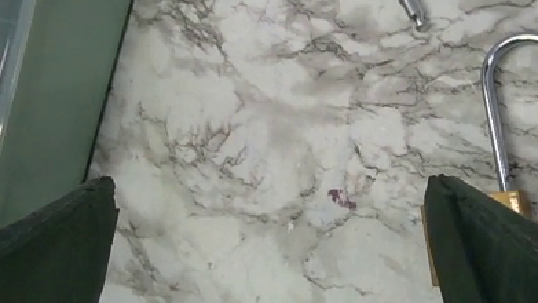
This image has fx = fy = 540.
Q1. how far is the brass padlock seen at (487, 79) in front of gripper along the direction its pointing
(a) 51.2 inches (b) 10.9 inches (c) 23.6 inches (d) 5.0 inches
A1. d

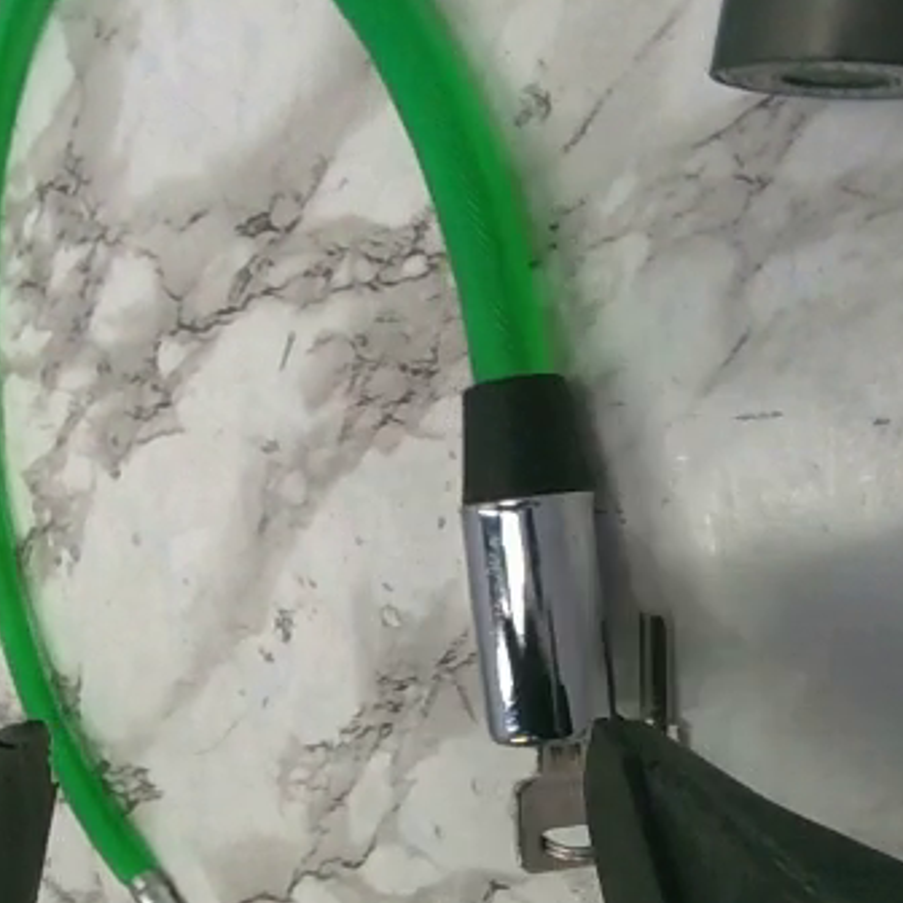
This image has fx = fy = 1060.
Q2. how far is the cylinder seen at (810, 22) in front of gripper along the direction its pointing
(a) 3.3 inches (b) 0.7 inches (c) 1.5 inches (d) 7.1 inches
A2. c

